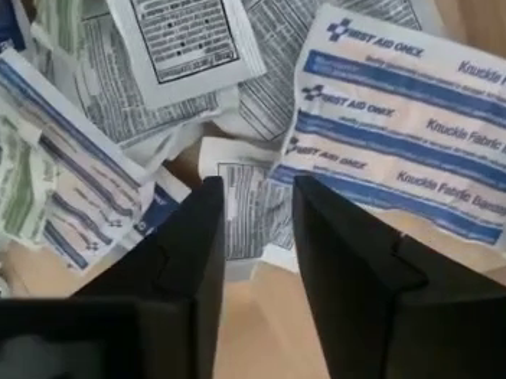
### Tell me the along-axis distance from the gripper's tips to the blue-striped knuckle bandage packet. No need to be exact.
2 centimeters.

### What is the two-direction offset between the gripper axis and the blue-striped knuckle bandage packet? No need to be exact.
5 centimeters right, then 1 centimeter up.

